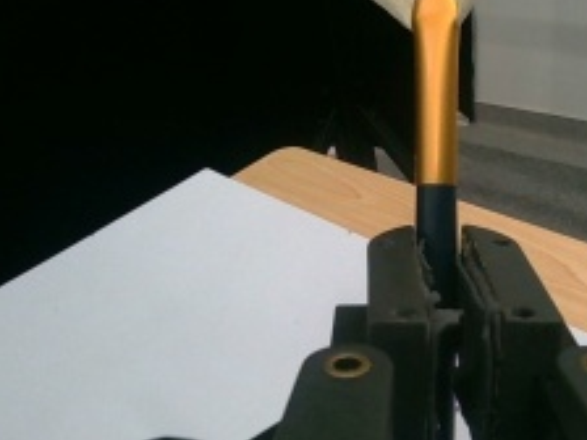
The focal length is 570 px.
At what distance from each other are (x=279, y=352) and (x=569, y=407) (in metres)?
0.303

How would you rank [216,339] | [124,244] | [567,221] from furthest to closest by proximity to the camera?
1. [567,221]
2. [124,244]
3. [216,339]

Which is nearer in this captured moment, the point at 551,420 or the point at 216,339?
the point at 551,420

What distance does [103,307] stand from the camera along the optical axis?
0.435 metres

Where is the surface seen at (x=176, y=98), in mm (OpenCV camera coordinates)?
(-211, -226, 1123)

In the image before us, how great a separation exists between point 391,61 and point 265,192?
3.376ft

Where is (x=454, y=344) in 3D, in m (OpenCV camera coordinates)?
(0.025, 0.019, 0.085)

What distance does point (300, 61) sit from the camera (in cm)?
130.7

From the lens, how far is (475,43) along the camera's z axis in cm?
175.3

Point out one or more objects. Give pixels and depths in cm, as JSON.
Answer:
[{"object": "brush", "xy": [433, 95], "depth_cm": 9.3}]

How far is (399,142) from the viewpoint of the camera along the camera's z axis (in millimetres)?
1518

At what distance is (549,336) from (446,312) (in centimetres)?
1.9

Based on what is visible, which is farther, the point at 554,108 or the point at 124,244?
the point at 554,108

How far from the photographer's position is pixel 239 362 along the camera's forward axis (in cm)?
35.6

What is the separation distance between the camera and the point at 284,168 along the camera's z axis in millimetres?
587

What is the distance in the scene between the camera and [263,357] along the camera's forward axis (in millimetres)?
355

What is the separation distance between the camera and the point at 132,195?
3.657ft

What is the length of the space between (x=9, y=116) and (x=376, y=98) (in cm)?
85.9
